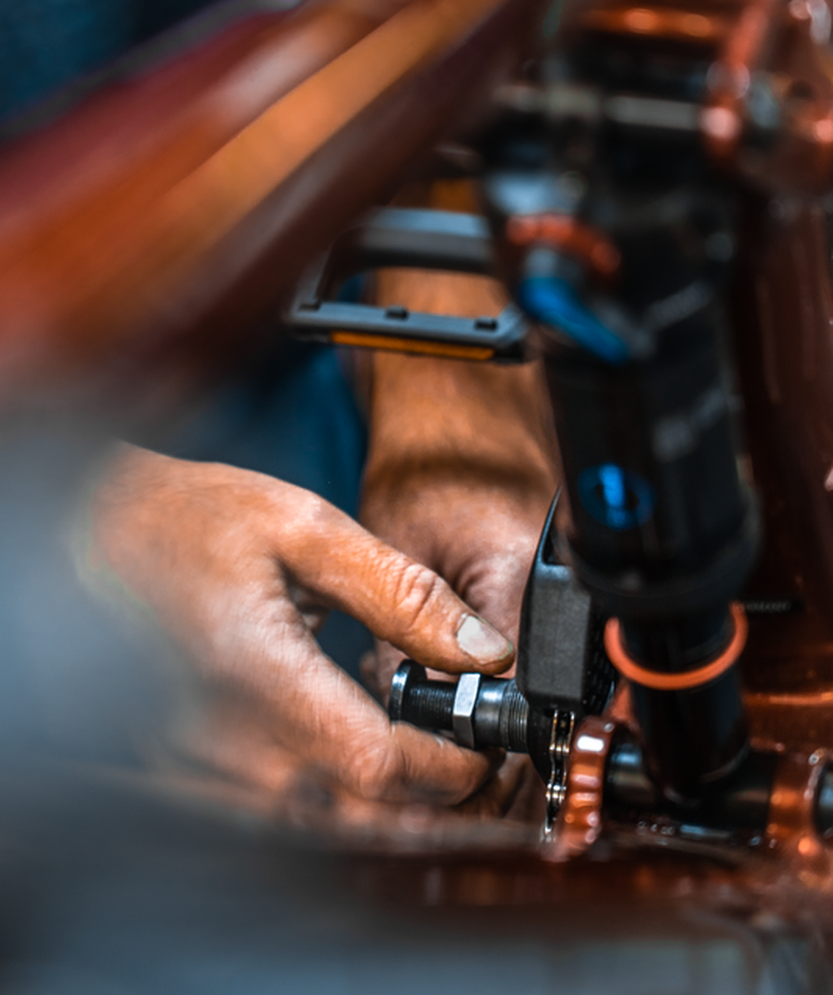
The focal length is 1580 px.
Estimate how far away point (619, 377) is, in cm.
35.0
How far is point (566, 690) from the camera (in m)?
0.509
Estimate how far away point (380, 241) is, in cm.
60.0
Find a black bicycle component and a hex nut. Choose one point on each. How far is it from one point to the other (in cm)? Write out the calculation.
Black bicycle component: at (632, 387), depth ≈ 35.1 cm
Hex nut: at (466, 709), depth ≈ 55.2 cm
Gap in the image plane ≈ 10.3 cm
Depth gap = 55.2 - 35.1 = 20.1 cm
Total distance = sqrt(gap in the image plane^2 + depth gap^2) = sqrt(10.3^2 + 20.1^2) = 22.6 cm
